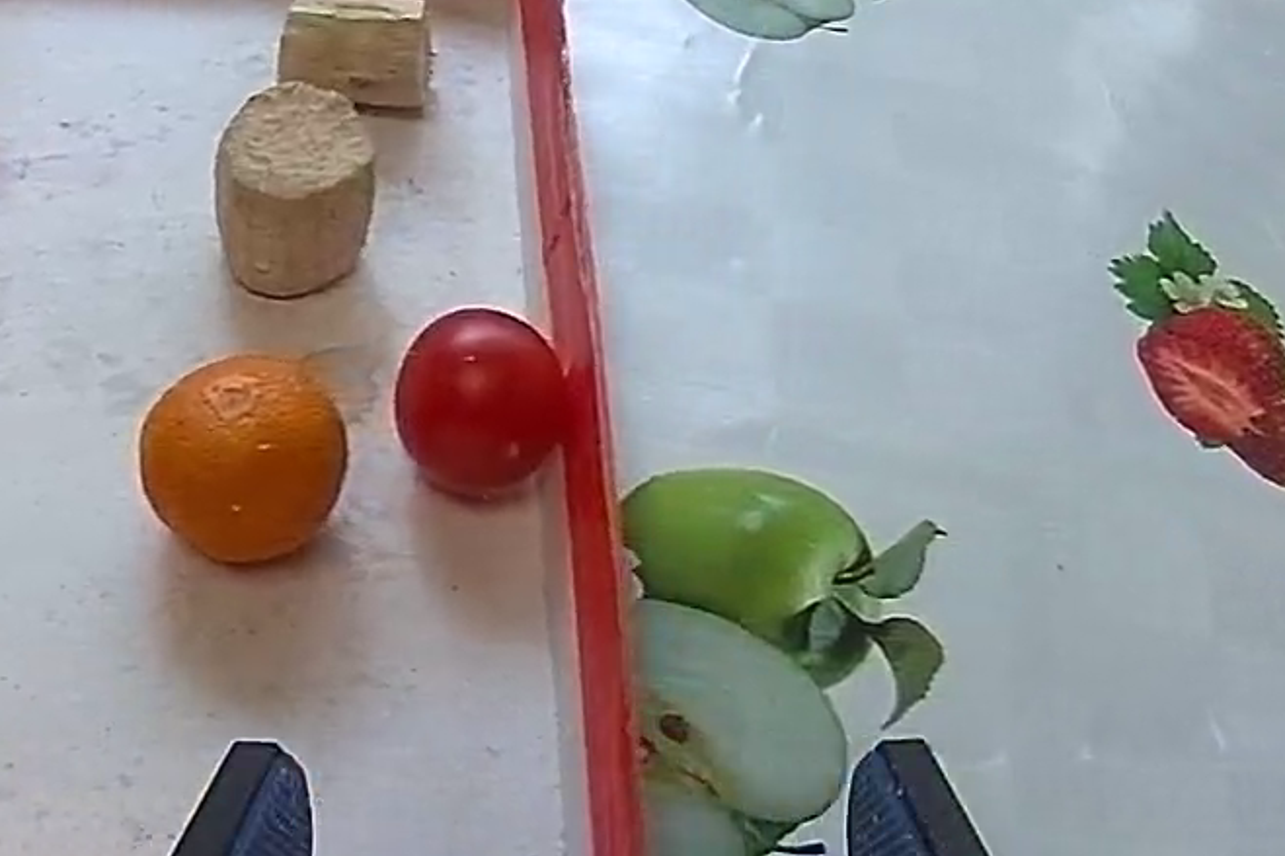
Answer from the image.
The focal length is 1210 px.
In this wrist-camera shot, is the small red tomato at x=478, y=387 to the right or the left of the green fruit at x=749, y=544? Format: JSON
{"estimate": "left"}
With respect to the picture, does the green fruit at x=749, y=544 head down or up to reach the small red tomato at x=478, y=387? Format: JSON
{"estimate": "up"}
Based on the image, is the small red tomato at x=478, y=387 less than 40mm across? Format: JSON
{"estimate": true}
